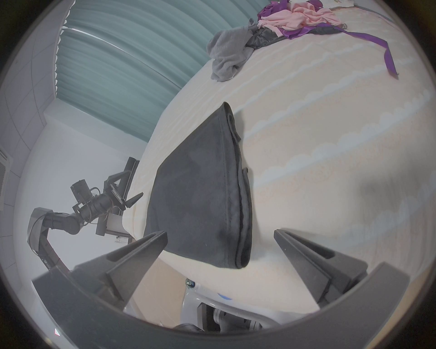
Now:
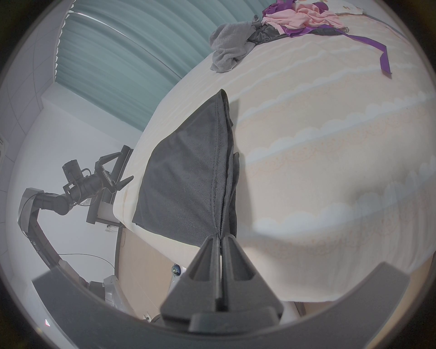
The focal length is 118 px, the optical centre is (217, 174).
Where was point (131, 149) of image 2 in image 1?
[137, 161]
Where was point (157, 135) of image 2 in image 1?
[163, 148]
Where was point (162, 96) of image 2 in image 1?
[164, 107]
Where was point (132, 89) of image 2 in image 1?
[134, 102]
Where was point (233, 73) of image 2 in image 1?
[235, 81]
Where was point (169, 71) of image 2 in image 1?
[168, 82]
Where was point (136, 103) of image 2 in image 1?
[138, 115]
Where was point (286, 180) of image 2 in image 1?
[304, 202]
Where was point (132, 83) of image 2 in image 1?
[133, 96]
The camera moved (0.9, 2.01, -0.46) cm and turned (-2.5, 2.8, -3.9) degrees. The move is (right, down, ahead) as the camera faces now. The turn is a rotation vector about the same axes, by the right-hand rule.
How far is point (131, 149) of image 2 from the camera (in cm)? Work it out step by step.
Match in image 1: (137, 161)
Lens distortion: too large to triangulate
Depth ≈ 213.3 cm
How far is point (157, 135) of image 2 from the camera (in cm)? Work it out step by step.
Match in image 1: (163, 148)
Lens distortion: too large to triangulate
Depth ≈ 47.7 cm
